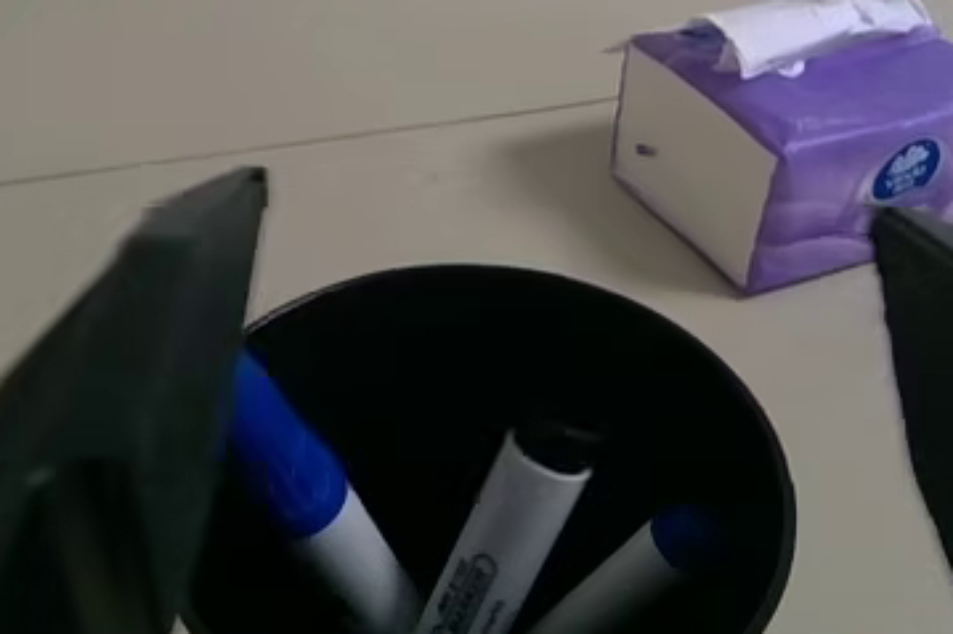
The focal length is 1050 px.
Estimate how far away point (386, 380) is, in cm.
17.9
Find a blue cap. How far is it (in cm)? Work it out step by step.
Position in the image: (295, 470)
Endpoints: (243, 474), (304, 423)
Size in pixels = √((304 − 243)² + (474 − 423)²) = 80 px
Actual size ≈ 1.1 cm
Distance = focal length × actual size / size in pixels = 1050 × 1.1 / 80 = 14.4 cm
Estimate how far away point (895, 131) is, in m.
0.350
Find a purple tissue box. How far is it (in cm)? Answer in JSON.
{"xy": [773, 165], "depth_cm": 33.6}
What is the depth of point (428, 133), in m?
0.454
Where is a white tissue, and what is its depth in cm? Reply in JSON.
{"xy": [773, 33], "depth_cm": 36.6}
